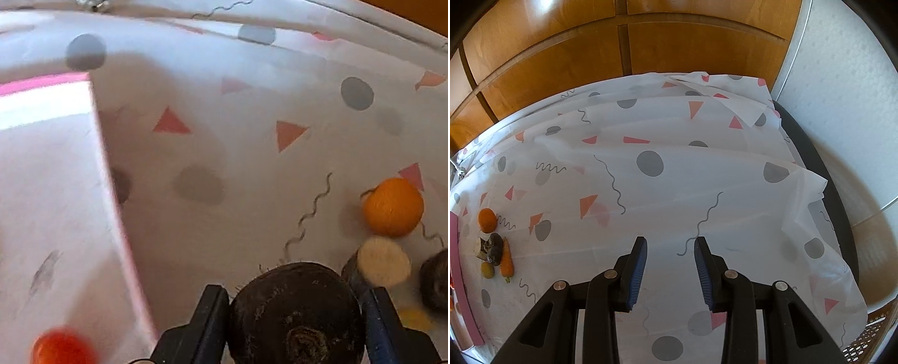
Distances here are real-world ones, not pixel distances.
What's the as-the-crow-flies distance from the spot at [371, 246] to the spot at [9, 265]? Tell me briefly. Just about 19.1 centimeters.
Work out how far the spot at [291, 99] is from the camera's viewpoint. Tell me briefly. I'd say 29.2 centimeters.
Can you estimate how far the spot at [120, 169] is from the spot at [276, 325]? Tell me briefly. It comes to 14.9 centimeters.
